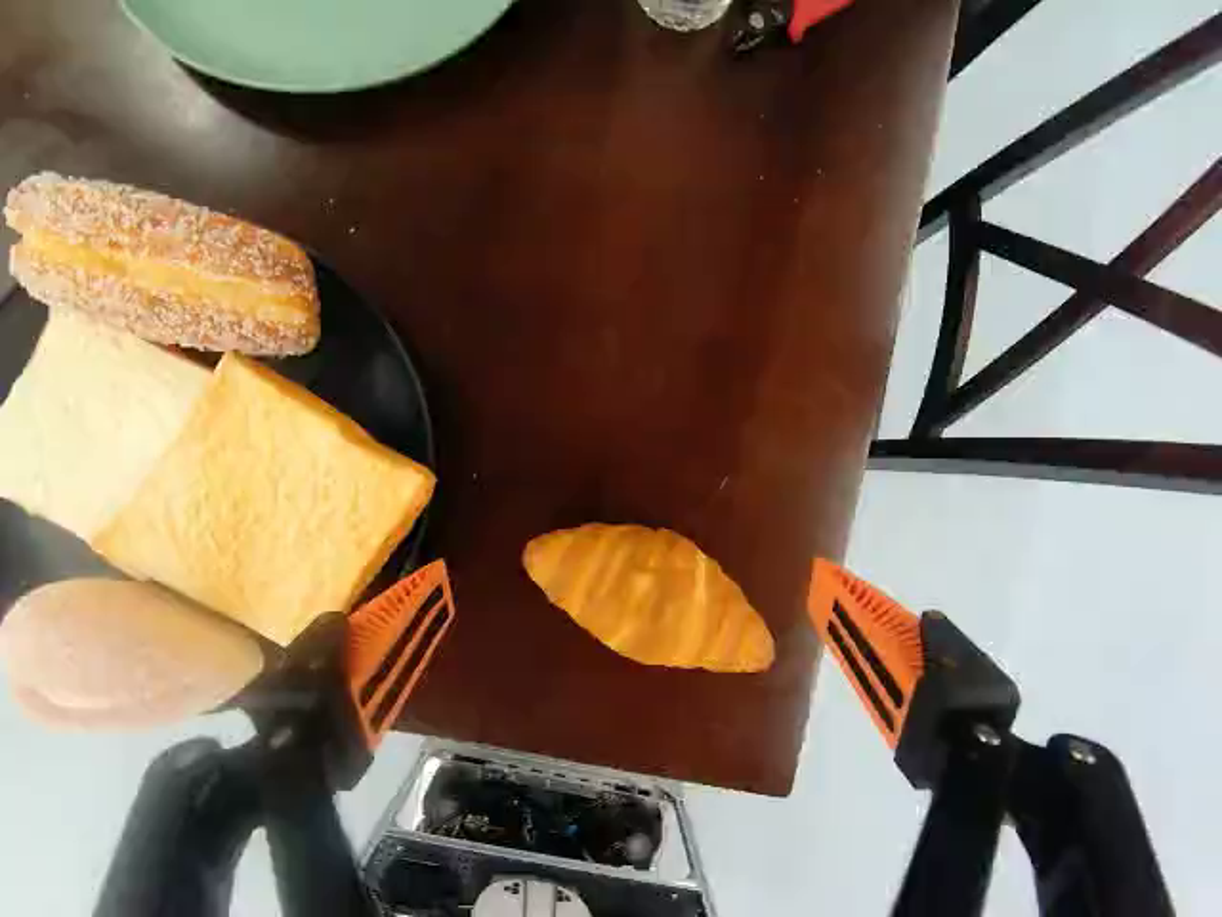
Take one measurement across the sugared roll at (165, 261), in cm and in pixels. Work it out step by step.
Actual size ~ 6.2 cm
Edges: (141, 339), (184, 201)
Apparent size = sqrt((184 - 141)**2 + (339 - 201)**2) = 145 px
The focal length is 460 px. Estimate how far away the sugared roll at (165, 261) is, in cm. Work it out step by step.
Distance from the camera = focal length * actual size / apparent size = 460 * 6.2 / 145 = 19.7 cm
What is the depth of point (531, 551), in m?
0.238
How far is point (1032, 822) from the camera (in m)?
0.101
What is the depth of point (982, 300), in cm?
101.5
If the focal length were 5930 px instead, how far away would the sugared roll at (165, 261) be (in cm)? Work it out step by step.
Distance from the camera = focal length * actual size / apparent size = 5930 * 6.2 / 145 = 253.6 cm
